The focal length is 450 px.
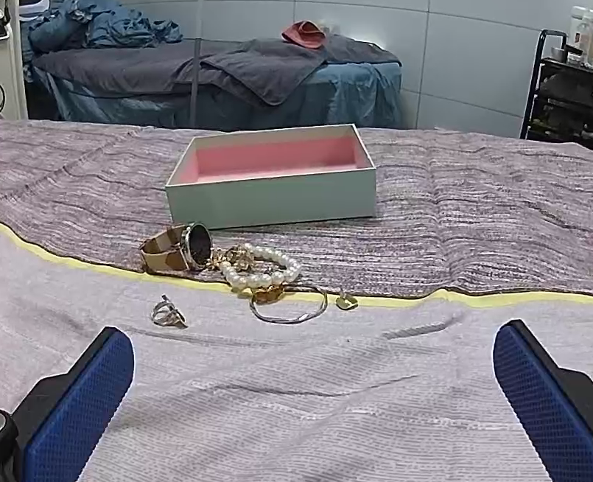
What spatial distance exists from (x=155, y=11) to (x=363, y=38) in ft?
4.376

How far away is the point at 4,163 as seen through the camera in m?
0.579

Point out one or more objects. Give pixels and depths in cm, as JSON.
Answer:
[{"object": "pink-lined box", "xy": [271, 181], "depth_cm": 40.6}, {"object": "bed", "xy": [315, 438], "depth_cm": 20.7}]

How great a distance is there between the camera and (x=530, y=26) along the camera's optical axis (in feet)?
3.850

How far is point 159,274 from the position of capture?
1.202 ft

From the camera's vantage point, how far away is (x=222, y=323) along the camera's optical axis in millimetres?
303

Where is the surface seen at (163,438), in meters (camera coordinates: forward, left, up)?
(0.211, 0.069, -0.103)

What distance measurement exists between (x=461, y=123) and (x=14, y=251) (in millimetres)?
1441

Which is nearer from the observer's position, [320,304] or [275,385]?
[275,385]

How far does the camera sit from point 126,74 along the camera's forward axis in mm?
1363

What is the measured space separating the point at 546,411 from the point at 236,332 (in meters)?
0.233

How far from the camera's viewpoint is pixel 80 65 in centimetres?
155.5

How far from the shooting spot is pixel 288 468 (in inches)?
7.64

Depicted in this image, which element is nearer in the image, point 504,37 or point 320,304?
point 320,304

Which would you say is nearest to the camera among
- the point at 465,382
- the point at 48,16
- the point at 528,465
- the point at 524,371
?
the point at 524,371

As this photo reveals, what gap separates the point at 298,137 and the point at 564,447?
1.630ft

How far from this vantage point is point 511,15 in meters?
1.197

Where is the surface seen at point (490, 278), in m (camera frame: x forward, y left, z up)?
(0.315, -0.144, -0.030)
